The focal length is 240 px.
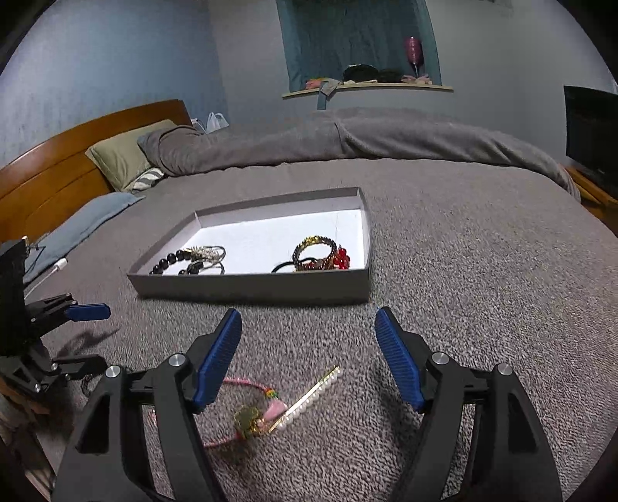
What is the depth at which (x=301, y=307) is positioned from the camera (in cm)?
19.8

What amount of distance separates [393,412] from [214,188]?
0.682m

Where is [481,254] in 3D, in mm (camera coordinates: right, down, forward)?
(188, 2, 204)

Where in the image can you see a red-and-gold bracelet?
(321, 256)

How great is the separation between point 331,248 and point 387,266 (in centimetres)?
6.7

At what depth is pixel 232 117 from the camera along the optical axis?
7.170ft

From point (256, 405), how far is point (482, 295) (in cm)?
19.4

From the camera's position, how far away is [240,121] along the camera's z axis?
219.9 centimetres

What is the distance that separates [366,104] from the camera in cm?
181.8

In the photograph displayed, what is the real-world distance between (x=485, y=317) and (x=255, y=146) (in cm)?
83.5

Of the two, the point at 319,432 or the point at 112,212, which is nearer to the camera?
the point at 319,432

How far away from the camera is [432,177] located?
0.428 m

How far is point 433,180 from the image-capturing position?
41.5 centimetres

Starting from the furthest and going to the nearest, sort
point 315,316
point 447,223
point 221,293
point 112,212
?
point 112,212 > point 447,223 > point 221,293 > point 315,316

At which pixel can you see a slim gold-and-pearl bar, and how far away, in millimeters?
[309, 397], 124 millimeters

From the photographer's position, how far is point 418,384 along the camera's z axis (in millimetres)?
63

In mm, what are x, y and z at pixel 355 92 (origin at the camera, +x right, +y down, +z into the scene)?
(456, -1465, 1779)

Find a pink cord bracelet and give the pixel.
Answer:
[239, 409]

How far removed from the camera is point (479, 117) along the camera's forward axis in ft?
4.825

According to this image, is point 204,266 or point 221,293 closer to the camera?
point 221,293
